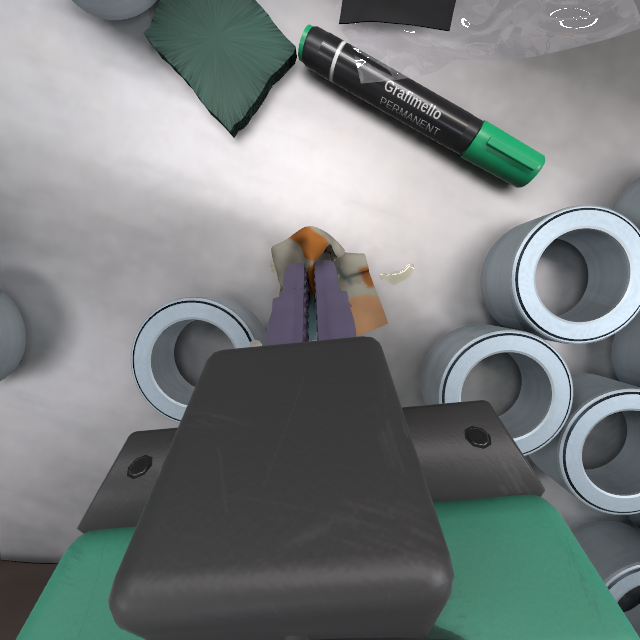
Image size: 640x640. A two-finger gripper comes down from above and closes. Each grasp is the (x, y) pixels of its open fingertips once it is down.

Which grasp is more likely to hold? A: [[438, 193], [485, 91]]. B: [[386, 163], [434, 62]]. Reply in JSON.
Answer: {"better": "A", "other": "blocked"}

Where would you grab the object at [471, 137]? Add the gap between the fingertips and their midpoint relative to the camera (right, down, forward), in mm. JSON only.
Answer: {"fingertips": [[404, 153], [448, 93]], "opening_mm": 39, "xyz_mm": [59, -109, 161]}

